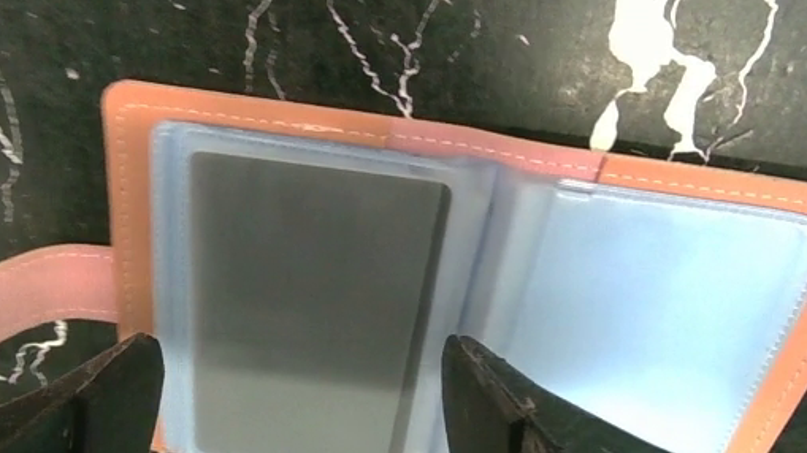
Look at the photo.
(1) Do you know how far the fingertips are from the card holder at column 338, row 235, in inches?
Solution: 1.1 inches
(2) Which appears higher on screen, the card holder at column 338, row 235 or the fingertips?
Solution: the card holder at column 338, row 235
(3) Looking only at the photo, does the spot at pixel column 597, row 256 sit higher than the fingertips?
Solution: yes
